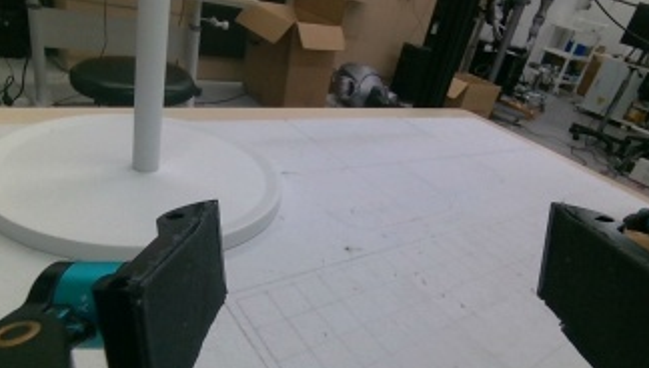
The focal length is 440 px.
Tell me: the surface at (483, 213) or the bare white mat at (387, 305), which is nearer the camera? Answer: The bare white mat at (387, 305).
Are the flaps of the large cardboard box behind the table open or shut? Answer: Open
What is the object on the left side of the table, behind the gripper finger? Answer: It is a round white base with a white pole standing up from it.
Estimate depth: the surface at (489, 297). (in meters) A rough figure will do. Answer: 0.30m.
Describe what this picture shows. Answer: A robot gripper's two black fingers are held over a white tabletop with faint grid lines and a round white stand, with a cluttered workshop or lab in the background.
